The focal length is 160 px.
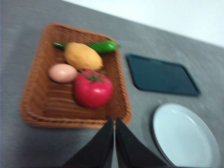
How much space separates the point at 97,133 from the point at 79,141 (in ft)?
0.77

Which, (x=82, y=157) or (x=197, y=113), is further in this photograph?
(x=197, y=113)

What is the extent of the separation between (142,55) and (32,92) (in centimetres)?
42.5

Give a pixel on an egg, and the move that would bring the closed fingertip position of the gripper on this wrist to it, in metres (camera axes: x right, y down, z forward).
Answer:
(63, 73), offset (-0.111, -0.052, 0.218)

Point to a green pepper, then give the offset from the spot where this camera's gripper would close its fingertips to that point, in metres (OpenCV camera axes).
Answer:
(102, 46), offset (-0.033, -0.130, 0.301)

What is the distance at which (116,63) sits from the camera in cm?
40.6

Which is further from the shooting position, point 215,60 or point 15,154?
point 215,60

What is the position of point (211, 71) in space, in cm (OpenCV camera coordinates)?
(43.9, -5.6, 72.4)

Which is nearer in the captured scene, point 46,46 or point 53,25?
point 46,46

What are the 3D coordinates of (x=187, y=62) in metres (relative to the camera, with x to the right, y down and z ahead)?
(0.316, -0.095, 0.696)

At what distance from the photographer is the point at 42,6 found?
561 millimetres

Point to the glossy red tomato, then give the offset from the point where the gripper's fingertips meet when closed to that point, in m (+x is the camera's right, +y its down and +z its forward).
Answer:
[92,90], offset (-0.042, -0.018, 0.179)

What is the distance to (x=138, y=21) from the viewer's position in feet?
2.54

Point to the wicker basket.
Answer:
(36,94)

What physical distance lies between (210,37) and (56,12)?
848 mm

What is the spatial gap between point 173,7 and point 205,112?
1.669 ft

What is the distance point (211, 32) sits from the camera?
0.90 m

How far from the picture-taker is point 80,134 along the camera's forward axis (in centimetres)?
31.7

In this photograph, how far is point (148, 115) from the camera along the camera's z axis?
16.44 inches

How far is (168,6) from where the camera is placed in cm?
74.3

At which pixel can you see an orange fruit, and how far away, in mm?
(83, 56), 370 mm

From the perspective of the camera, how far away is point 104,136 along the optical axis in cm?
9.3
